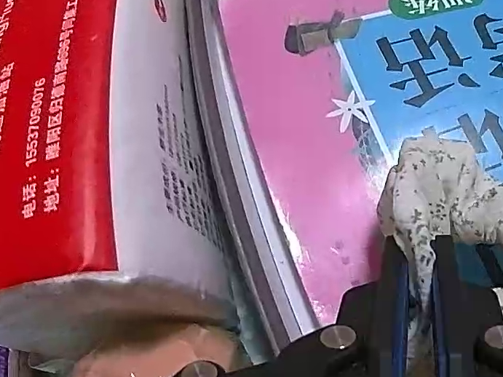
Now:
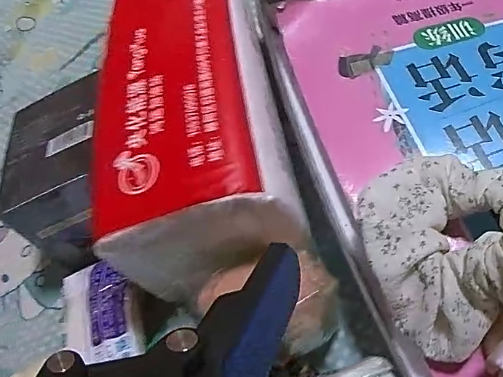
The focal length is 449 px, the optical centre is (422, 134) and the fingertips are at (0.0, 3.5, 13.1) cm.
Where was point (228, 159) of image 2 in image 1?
[68, 210]
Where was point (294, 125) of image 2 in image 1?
[212, 126]
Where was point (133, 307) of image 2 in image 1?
[19, 364]
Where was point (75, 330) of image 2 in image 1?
out of view
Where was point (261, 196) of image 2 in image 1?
[113, 277]
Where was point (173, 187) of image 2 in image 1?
[2, 248]
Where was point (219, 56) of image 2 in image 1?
[88, 33]
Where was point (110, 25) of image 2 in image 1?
out of view
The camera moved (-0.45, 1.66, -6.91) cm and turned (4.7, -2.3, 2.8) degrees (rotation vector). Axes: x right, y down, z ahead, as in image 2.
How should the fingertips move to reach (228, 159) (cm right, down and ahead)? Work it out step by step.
In image 1: (68, 210)
Lens distortion: too large to triangulate
Depth by eye ≈ 14.1 cm
Right of the camera ≈ -6.5 cm
Down from the camera ≈ 0.9 cm
From the fingertips = (right, down, depth) − fingertips = (-6.5, 0.9, 14.1) − (0.0, 3.5, 13.1) = (-6.5, -2.6, 1.0) cm
Between the fingers? no
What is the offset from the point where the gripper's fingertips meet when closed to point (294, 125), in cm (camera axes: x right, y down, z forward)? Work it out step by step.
In image 1: (212, 126)
Lens distortion: too large to triangulate
Depth by eye ≈ 21.9 cm
Right of the camera ≈ -6.4 cm
Down from the camera ≈ -0.4 cm
From the fingertips = (right, down, depth) − fingertips = (-6.4, -0.4, 21.9) − (0.0, 3.5, 13.1) = (-6.4, -3.9, 8.8) cm
Between the fingers? no
